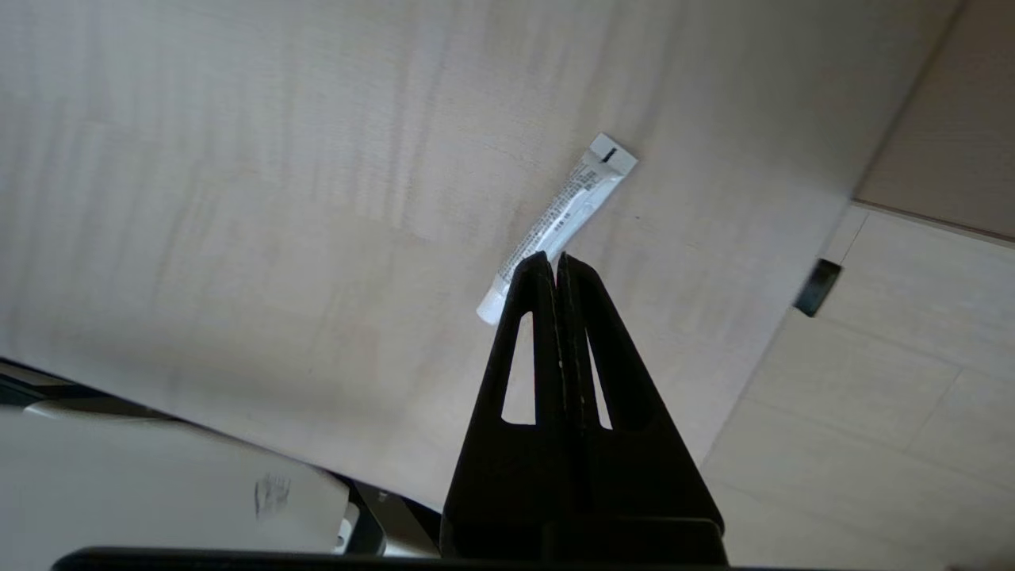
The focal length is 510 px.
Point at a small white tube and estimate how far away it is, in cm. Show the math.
Location: (557, 225)
Edges: (479, 315), (620, 145)
Apparent size = √((620 − 479)² + (315 − 145)²) = 221 px
Physical size ≈ 7.9 cm
Distance = focal length × physical size / apparent size = 510 × 7.9 / 221 = 18.2 cm
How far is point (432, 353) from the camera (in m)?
0.20
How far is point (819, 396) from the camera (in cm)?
93.4
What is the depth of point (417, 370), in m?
0.20
